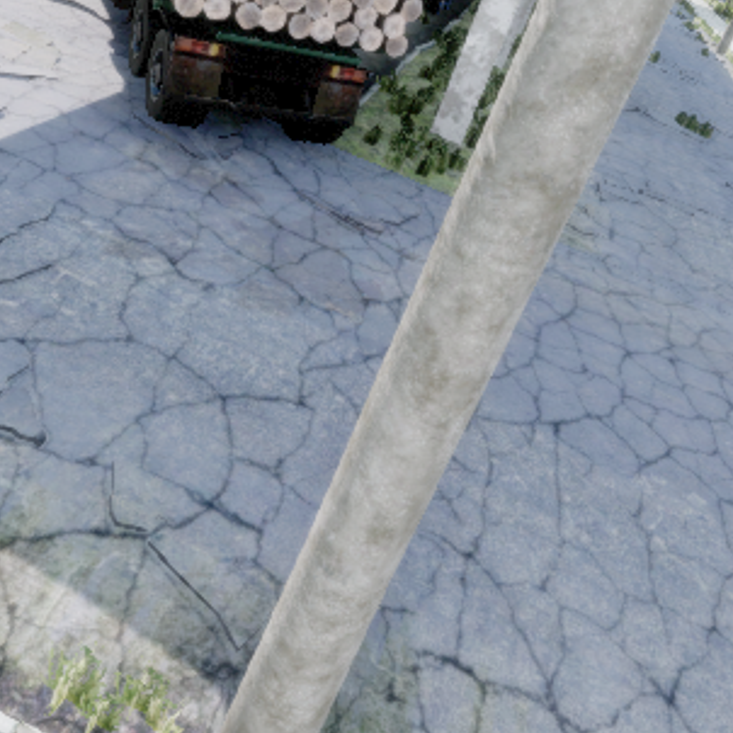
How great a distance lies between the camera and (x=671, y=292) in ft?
37.2

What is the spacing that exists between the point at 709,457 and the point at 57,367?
6409 mm

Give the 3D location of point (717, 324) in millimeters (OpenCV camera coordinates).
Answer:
(4943, -666, 11000)

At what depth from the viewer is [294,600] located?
3.84 m

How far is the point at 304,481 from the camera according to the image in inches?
247

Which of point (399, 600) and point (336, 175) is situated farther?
point (336, 175)

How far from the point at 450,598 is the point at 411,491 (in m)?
2.89

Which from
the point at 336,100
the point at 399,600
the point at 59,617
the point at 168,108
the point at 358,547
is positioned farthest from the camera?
the point at 336,100

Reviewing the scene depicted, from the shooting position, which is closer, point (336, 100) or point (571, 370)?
point (571, 370)

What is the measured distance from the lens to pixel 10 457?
557 cm

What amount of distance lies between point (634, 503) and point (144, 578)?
14.4 ft

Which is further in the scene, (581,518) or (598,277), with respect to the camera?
(598,277)

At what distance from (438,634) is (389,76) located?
12088 millimetres

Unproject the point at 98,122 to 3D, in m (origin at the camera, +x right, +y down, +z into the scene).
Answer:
(-3.50, -3.20, 9.73)

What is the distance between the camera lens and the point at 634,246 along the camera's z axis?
485 inches

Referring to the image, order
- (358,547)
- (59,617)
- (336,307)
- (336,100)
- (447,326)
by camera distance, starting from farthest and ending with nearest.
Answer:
(336,100) > (336,307) > (59,617) > (358,547) > (447,326)

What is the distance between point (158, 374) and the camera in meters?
6.63

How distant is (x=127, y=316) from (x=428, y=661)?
378 centimetres

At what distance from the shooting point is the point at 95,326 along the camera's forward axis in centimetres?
682

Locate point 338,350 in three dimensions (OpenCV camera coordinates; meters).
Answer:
(-0.27, -0.21, 7.69)

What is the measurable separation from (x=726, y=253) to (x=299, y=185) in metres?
7.95

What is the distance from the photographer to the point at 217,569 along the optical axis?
543 cm

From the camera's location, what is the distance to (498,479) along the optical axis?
23.1ft
